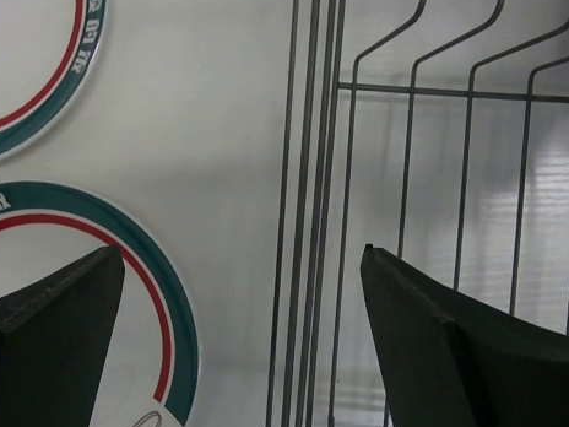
What is the true 3D distance from point (527, 60) to point (32, 144)? Use a full sentence.
Answer: The distance of point (527, 60) from point (32, 144) is about 29.1 cm.
What's the camera depth reading for point (174, 63)? Use a full sentence.
Answer: Looking through the camera, point (174, 63) is about 27.7 cm away.
camera to point (120, 373) distance pls
Use a full sentence.
Answer: In this image, the depth of point (120, 373) is roughly 28.5 cm.
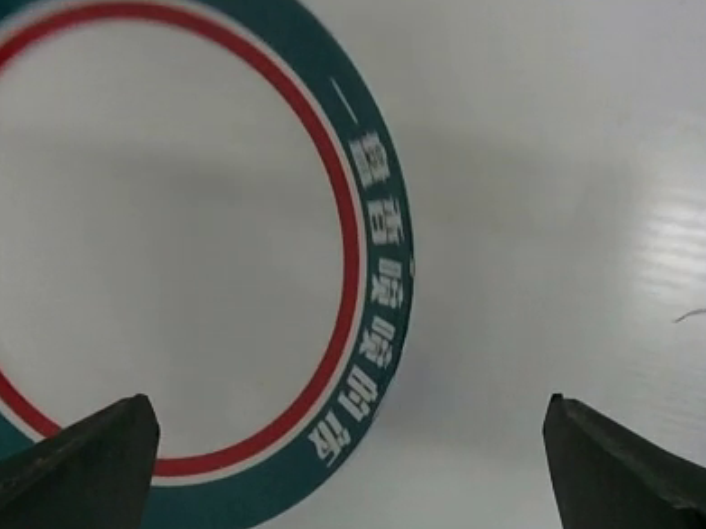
What is the true 3D distance from point (446, 508) to point (156, 121)? Use a full sentence.
Answer: The distance of point (446, 508) from point (156, 121) is about 15.8 cm.
What's the camera depth reading for point (2, 38)? Use a full sentence.
Answer: Looking through the camera, point (2, 38) is about 24.4 cm away.
camera to point (112, 262) distance pls
Use a full sentence.
Answer: In this image, the depth of point (112, 262) is roughly 24.6 cm.
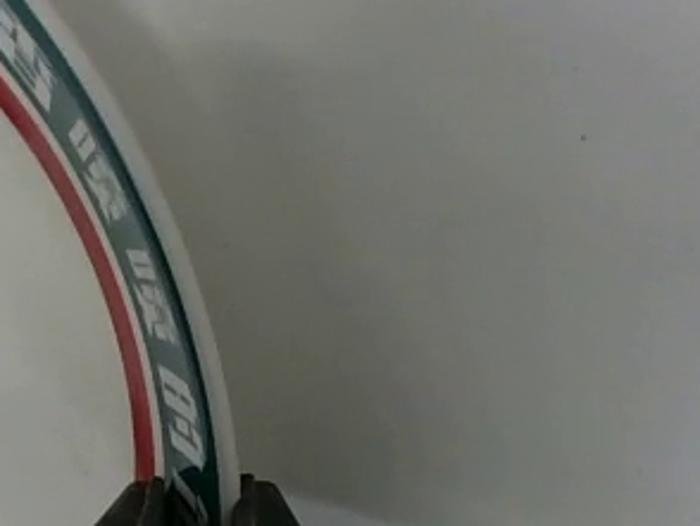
What is the true 3D distance from point (344, 58) to point (501, 332)? Use a full sentence.
Answer: The distance of point (344, 58) from point (501, 332) is about 4.0 cm.
What's the camera depth reading for point (501, 332)? Use a full sentence.
Answer: Looking through the camera, point (501, 332) is about 12.2 cm away.
camera to point (520, 353) distance pls
Use a full sentence.
Answer: In this image, the depth of point (520, 353) is roughly 12.2 cm.
